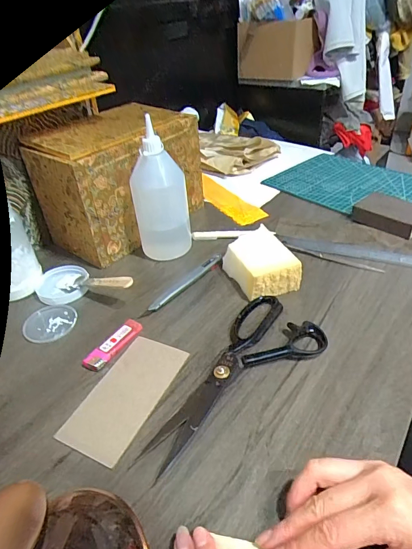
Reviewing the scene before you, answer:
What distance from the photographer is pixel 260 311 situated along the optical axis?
0.471 meters

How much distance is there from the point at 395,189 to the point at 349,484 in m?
0.604

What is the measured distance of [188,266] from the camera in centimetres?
54.9

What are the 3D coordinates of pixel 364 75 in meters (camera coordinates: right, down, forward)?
(0.495, -0.625, 1.181)

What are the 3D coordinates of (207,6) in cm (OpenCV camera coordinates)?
(0.4, -68.5, 96.3)

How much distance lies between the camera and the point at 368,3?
1179mm

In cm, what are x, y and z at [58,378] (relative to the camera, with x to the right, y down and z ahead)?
(-15.9, 11.2, 40.7)

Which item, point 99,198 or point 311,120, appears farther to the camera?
point 311,120

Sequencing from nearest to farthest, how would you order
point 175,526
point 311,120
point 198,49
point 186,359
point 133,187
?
point 175,526 < point 186,359 < point 133,187 < point 198,49 < point 311,120

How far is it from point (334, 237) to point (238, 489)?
0.407 meters

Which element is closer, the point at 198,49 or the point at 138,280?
the point at 138,280

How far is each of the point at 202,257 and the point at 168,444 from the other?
289 mm

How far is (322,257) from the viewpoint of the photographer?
553 millimetres

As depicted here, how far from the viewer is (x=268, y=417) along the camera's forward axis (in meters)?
0.354

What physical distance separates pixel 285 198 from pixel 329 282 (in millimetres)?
252

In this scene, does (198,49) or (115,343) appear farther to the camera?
(198,49)

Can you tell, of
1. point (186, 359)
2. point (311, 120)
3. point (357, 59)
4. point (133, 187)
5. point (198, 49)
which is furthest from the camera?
point (311, 120)

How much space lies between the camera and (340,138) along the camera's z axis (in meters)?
1.355

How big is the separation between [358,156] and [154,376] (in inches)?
56.08

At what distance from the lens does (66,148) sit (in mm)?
480

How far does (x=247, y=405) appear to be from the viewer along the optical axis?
366mm

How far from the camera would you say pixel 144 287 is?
515mm

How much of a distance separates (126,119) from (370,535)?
569 mm
